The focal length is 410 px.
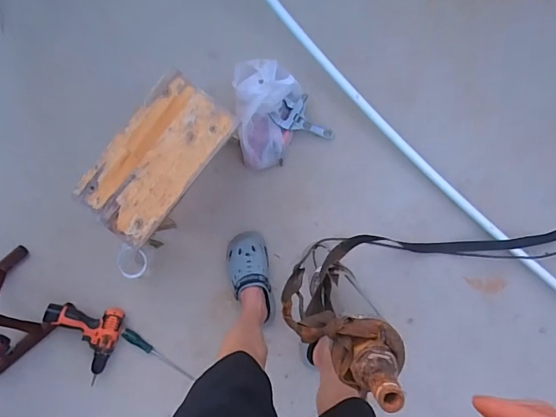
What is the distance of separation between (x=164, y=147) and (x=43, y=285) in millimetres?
558

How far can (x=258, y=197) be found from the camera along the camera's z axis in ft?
3.643

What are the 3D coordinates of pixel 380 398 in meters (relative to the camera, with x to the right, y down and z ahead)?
(0.097, 0.181, 0.394)

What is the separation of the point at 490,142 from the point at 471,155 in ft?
0.218

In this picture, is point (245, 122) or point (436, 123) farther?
point (436, 123)

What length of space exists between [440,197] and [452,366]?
0.456 m

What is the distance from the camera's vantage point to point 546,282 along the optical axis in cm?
107.9

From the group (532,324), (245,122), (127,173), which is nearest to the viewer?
(127,173)

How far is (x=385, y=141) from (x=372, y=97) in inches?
4.89

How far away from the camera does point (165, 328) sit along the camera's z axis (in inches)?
43.78

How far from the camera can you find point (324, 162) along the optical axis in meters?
1.105

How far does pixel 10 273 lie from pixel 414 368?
109.8cm

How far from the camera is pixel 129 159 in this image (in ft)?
2.817

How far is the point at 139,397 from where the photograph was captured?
3.577 feet

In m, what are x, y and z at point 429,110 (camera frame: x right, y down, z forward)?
(0.405, -0.262, 1.107)

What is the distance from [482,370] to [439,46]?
85.8 cm

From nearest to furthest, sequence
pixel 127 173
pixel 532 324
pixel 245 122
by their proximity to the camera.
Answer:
1. pixel 127 173
2. pixel 245 122
3. pixel 532 324

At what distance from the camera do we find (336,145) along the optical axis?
1092mm

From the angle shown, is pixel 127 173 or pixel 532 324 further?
pixel 532 324

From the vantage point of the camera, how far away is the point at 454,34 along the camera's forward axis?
3.499ft

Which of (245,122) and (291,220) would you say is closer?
(245,122)

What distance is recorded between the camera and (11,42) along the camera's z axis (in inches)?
42.73

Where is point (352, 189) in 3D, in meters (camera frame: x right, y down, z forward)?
(0.200, -0.051, 1.105)
